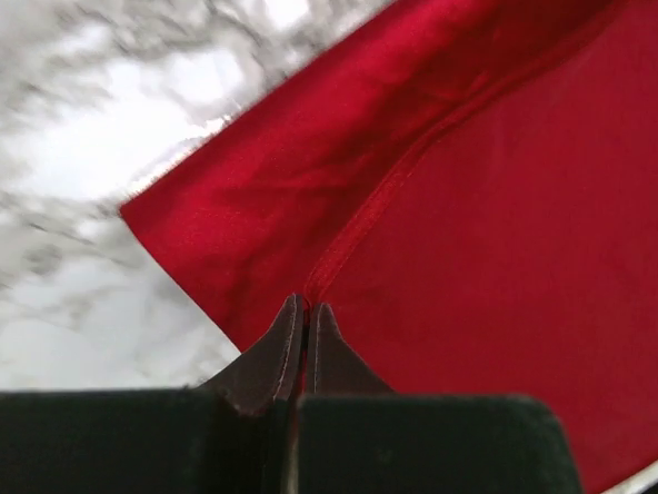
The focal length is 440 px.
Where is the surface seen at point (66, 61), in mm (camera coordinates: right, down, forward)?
(-109, -77, 182)

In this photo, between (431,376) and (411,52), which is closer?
(411,52)

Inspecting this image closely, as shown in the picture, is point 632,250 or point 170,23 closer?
point 170,23

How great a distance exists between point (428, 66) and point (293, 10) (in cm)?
6.4

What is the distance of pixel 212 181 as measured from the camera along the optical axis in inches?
7.73

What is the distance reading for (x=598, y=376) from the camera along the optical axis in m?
0.242

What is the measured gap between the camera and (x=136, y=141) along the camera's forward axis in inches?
7.57

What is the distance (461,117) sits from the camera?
20.8 centimetres

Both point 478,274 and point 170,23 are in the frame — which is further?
point 478,274

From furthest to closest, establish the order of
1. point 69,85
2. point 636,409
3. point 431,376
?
point 636,409, point 431,376, point 69,85

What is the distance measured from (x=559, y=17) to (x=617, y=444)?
23.9 cm

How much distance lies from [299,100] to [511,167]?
0.106m

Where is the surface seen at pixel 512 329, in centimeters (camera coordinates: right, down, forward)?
(9.7, 4.4, 22.7)

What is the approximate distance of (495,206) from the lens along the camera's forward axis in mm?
213

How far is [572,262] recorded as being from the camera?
22.3 cm

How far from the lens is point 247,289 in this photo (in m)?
0.209

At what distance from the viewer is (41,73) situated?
18.2 centimetres

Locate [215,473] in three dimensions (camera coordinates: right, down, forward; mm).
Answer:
(-11, 22, 41)

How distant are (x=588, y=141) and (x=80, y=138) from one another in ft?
0.777

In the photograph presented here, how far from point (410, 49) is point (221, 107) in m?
0.087

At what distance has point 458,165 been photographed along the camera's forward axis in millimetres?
208

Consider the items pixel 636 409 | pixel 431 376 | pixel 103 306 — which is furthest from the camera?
pixel 636 409

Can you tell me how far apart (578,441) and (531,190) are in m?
0.155
